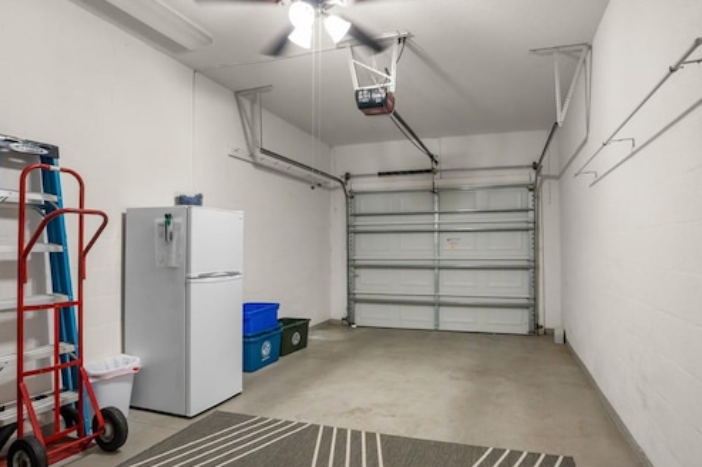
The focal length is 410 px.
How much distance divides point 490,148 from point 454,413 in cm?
438

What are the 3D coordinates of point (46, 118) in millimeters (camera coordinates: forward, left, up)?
(2818, 1978, 743)

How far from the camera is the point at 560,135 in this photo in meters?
5.37

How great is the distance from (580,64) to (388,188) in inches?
138

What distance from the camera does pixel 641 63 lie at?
7.05 feet

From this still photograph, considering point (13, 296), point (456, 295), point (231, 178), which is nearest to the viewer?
point (13, 296)

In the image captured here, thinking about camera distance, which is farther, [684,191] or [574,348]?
[574,348]

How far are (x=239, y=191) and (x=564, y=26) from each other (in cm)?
354

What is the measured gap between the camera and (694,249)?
1.54 m

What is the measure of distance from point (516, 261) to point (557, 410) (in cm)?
329

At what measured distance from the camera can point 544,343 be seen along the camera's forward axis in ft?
16.9

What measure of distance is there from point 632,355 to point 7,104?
4.04 meters

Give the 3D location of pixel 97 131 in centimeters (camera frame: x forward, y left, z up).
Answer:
(313, 184, 74)

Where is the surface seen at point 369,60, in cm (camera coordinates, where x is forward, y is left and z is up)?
(382, -18, 159)

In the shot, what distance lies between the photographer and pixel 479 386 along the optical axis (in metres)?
3.52

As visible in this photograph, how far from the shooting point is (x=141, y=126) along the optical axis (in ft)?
11.5

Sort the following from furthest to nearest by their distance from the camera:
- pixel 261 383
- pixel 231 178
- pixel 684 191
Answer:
pixel 231 178
pixel 261 383
pixel 684 191

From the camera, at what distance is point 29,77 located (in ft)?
8.96

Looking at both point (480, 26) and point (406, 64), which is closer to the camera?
point (480, 26)

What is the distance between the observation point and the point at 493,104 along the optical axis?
495 centimetres

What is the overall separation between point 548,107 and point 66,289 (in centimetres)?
522

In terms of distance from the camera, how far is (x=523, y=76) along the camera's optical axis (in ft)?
13.5

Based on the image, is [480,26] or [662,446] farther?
[480,26]
